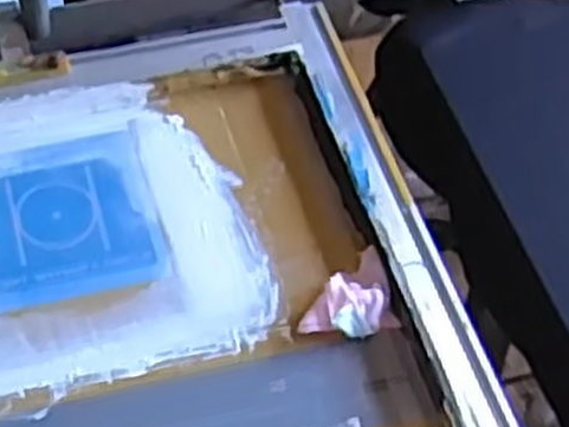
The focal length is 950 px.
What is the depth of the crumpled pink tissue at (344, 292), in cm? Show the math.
Edge pixels: (297, 325), (399, 325)
Physical size ≈ 7.5 cm
Size in pixels = 399 − 297 = 102 px
Distance = focal length × physical size ÷ size in pixels = 950 × 7.5 ÷ 102 = 69.9 cm
